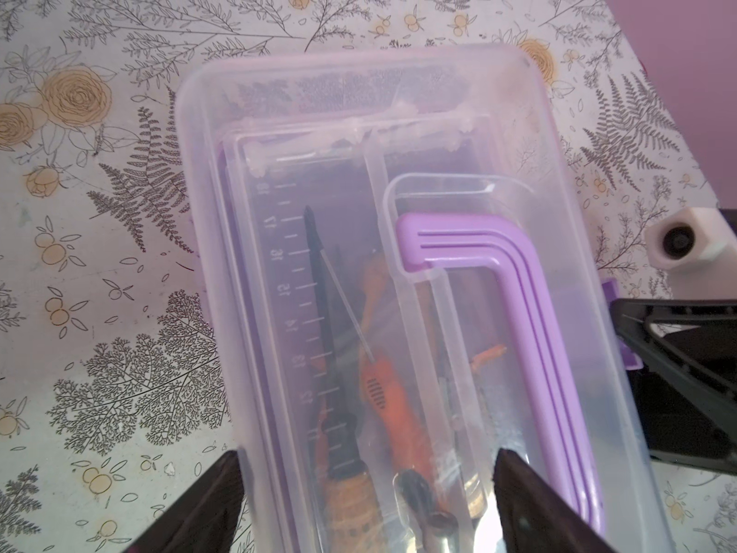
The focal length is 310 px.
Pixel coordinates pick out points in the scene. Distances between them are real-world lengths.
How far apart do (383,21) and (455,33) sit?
0.07 metres

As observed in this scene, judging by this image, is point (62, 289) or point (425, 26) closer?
point (62, 289)

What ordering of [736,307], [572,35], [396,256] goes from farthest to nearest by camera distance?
[572,35] > [736,307] > [396,256]

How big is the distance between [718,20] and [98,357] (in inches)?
23.47

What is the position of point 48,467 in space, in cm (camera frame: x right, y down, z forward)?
(-18.6, 10.4, 17.6)

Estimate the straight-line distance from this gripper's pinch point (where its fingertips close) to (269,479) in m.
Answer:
0.04

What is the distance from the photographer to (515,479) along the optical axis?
78mm

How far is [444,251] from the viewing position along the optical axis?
107mm

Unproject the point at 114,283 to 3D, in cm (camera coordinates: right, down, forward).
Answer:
(-16.2, 0.4, 19.8)

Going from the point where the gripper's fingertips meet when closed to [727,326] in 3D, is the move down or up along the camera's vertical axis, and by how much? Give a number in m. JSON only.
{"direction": "up", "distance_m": 0.034}

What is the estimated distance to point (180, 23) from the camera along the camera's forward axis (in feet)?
0.76

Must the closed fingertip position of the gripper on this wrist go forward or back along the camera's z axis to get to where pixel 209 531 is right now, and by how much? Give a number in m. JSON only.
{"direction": "back", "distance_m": 0.020}

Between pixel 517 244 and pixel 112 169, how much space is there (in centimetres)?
25.0

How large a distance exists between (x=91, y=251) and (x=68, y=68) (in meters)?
0.12

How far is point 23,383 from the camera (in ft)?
0.59

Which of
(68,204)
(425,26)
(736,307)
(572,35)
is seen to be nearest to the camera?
(736,307)

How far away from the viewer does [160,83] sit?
22.3 centimetres

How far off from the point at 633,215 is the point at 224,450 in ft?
1.27

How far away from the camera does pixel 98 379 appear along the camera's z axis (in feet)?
0.62

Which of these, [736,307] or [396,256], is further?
[736,307]

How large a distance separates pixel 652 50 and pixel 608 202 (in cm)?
19.1

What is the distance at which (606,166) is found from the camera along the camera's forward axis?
0.963 ft

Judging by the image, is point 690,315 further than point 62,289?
No

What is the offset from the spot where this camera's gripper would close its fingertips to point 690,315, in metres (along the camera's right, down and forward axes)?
(0.143, -0.038, 0.044)

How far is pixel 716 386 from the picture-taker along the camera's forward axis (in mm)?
127

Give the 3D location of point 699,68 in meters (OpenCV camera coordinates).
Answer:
(0.352, -0.206, 0.335)

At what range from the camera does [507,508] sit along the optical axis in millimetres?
81
